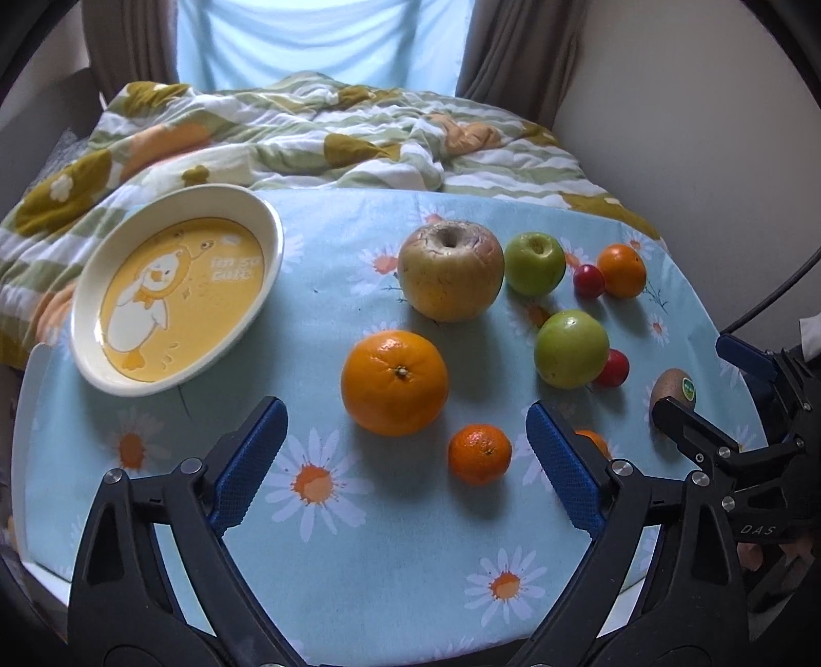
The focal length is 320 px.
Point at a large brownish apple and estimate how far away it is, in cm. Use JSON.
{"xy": [451, 262], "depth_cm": 18.2}
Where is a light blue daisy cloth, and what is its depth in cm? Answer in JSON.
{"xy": [374, 559], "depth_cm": 13.5}
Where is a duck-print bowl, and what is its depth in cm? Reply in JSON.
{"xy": [180, 278], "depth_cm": 20.7}
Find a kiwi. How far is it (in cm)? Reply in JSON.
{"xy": [673, 383], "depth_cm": 19.1}
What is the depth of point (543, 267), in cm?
22.0
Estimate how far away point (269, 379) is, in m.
0.185
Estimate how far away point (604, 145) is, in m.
0.850
